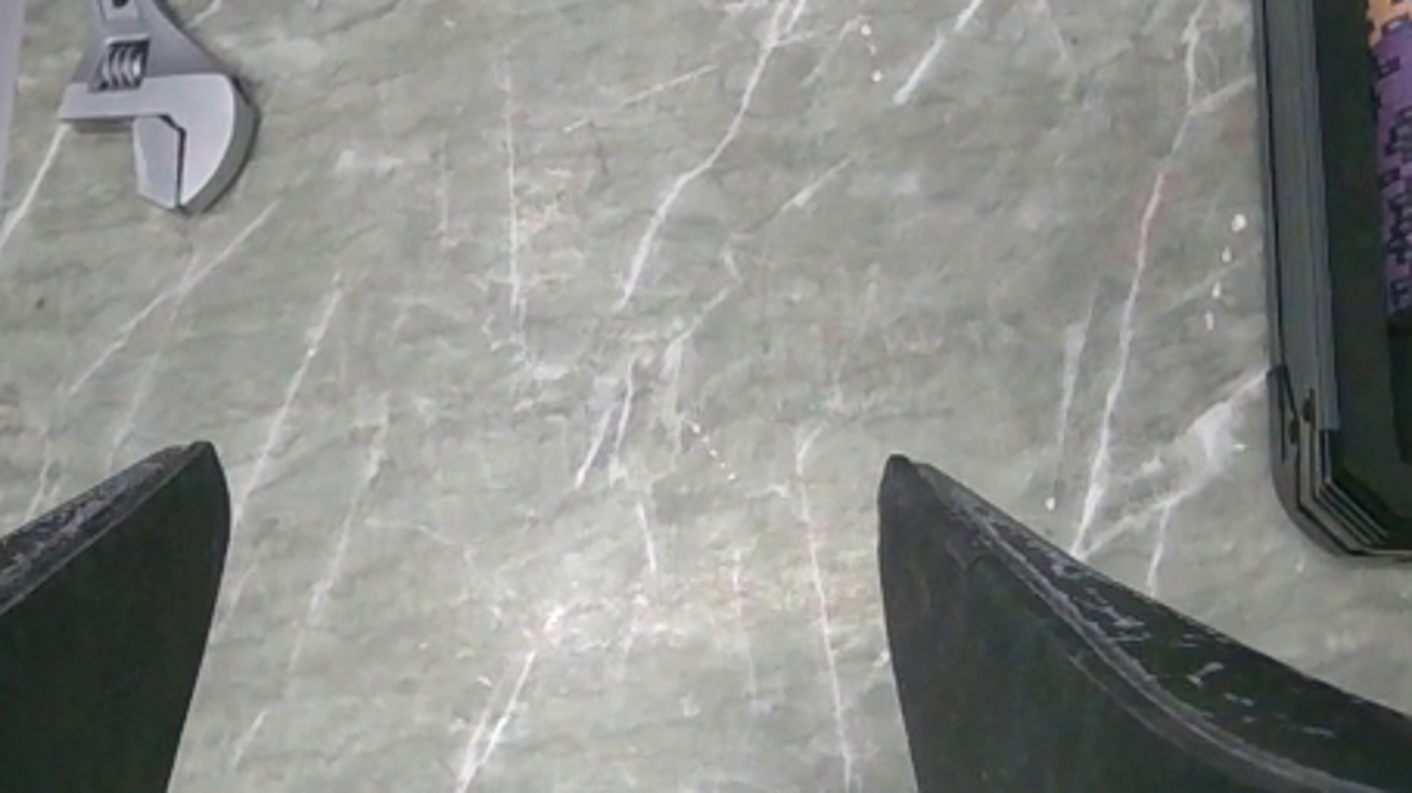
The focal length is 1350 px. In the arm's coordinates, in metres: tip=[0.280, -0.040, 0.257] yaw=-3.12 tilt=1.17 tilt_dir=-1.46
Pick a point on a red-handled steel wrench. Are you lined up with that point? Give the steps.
Red-handled steel wrench: pixel (153, 85)
Going straight down, the gripper lands at: (755, 618)
Gap right in the image ≈ -0.197 m
Gap up in the image ≈ 0.174 m
Image right, in the arm's axes = (cos(yaw), sin(yaw)) = (cos(-3.12), sin(-3.12)) = (-1.000, -0.022)
Image up, in the arm's axes = (-sin(yaw), cos(yaw)) = (0.022, -1.000)
Move = gap right * image right + gap up * image up = -0.197 * (-1.000, -0.022) + 0.174 * (0.022, -1.000) = (0.201, -0.170) m
Goal = tip + move = (0.280, -0.040) + (0.201, -0.170) = (0.481, -0.210) m
Distance to move = sqrt(0.201^2 + (-0.170)^2) = 0.263 m
Lined up (within 0.02 m)? 0.263 >= 0.02, so no
